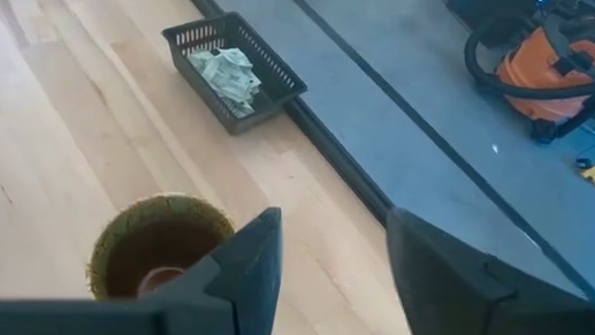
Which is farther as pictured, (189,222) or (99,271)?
(189,222)

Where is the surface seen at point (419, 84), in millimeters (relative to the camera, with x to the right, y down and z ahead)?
(676, -460, 2072)

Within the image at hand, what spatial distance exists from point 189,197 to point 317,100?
5.008 feet

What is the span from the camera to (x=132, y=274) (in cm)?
30.6

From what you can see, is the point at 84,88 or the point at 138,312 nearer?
the point at 138,312

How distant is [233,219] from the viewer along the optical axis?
1.306ft

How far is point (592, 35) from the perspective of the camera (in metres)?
1.844

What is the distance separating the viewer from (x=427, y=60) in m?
2.218

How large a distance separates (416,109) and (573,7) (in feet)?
3.755

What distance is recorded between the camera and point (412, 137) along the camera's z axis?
182.7 cm

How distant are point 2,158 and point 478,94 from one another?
2307mm

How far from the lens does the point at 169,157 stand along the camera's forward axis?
16.30 inches

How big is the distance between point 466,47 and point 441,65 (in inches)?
7.05

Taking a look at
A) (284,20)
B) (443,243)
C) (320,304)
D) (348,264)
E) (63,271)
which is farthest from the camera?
(284,20)

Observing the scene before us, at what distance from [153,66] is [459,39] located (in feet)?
8.057

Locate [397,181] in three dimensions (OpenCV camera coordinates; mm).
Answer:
(437, 60, 1639)

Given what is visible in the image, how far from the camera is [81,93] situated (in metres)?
0.421

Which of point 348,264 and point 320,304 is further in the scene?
point 348,264

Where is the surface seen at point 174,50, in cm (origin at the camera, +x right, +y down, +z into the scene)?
(-14.9, -14.2, 44.8)

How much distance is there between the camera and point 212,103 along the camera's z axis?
443 mm

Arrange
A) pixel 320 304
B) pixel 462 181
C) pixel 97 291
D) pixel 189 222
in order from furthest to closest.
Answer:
pixel 462 181, pixel 320 304, pixel 189 222, pixel 97 291

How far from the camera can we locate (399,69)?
209.0cm

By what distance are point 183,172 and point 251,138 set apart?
9.5 centimetres
